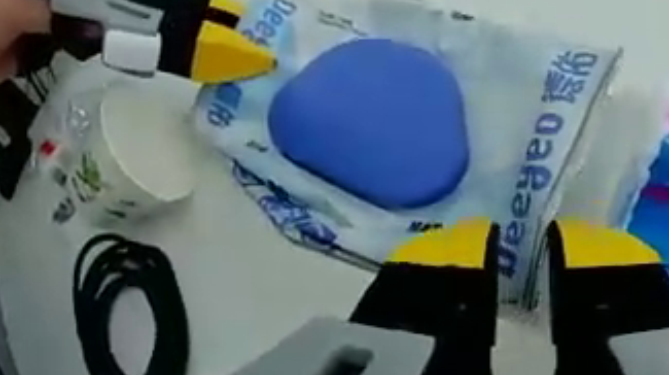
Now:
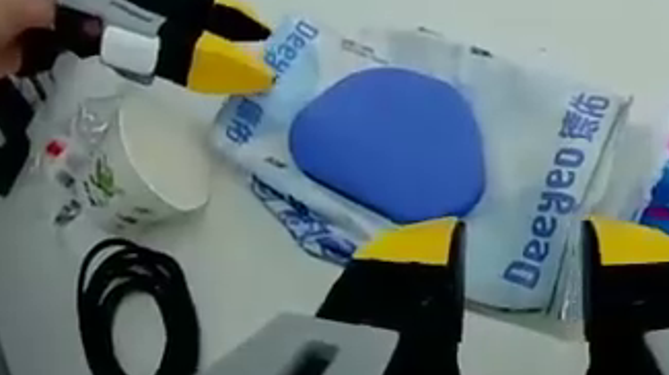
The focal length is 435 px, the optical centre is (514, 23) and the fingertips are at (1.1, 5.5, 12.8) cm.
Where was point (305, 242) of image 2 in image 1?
[285, 228]
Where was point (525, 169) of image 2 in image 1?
[509, 142]
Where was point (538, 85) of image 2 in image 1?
[521, 47]
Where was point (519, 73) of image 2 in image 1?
[502, 35]
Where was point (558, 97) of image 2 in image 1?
[542, 58]
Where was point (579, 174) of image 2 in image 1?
[557, 142]
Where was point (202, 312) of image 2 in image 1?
[189, 305]
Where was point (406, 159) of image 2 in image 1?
[385, 135]
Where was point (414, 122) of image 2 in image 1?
[394, 95]
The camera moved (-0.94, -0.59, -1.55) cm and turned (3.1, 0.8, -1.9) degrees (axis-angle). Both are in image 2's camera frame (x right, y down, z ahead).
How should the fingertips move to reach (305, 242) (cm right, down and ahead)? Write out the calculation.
Match in image 1: (285, 228)
Lens distortion: too large to triangulate
Estimated depth ~ 16.2 cm
Right of the camera ~ -9.4 cm
Down from the camera ~ 9.9 cm
From the fingertips = (right, down, depth) - fingertips = (-9.4, 9.9, 16.2) - (1.1, 5.5, 12.8) = (-10.5, 4.4, 3.4) cm
If I closed now, would that point be between the fingertips? no
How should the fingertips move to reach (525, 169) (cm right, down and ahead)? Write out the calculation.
Match in image 1: (509, 142)
Lens distortion: small
With the camera's turn undone = (509, 142) rotated by (-3.1, -0.8, 1.9) degrees = (498, 167)
Parallax in x = 498 - 525 = -27 px
Pixels from centre = 498 - 514 = -16 px
Depth = (focal length * move right - pixels from centre * move ahead) / parallax = (435 * (-0.94) - (-16) * (-1.55)) / (-27) = (-408.9 - 24.8) / (-27) = -433.7 / (-27) = 16.1 cm
Right of the camera ~ 0.4 cm
Down from the camera ~ 5.6 cm
From the fingertips = (right, down, depth) - fingertips = (0.4, 5.6, 16.1) - (1.1, 5.5, 12.8) = (-0.7, 0.1, 3.3) cm
If I closed now, would that point be between the fingertips? no
